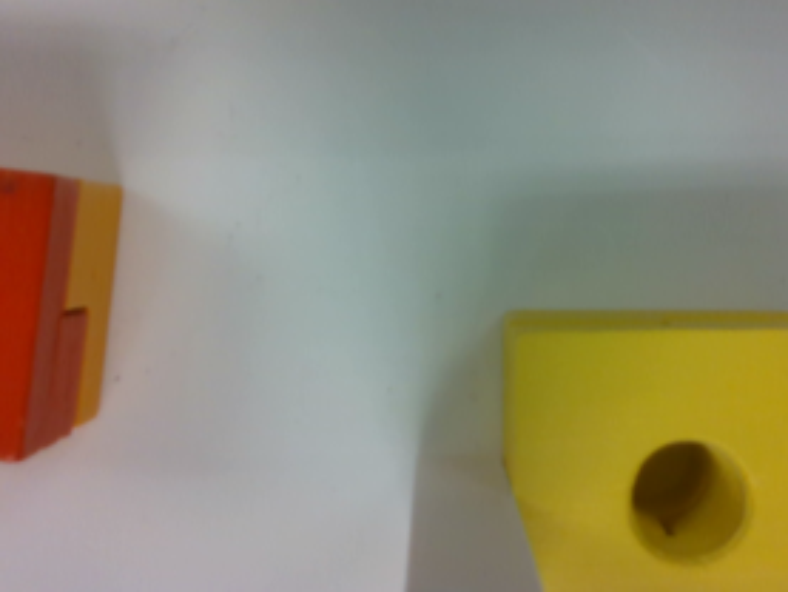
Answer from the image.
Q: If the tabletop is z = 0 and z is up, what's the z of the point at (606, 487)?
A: 3.4 cm
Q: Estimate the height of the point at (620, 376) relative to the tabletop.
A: 3.4 cm
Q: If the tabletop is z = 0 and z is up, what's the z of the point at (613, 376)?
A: 3.4 cm
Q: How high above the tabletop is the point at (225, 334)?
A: 0.0 cm
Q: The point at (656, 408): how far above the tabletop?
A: 3.5 cm
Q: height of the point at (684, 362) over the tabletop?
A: 3.5 cm
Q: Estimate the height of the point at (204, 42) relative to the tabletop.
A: 0.0 cm
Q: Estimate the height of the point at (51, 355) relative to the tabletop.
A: 2.3 cm
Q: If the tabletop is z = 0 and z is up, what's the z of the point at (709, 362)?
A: 3.5 cm
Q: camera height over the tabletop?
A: 15.2 cm
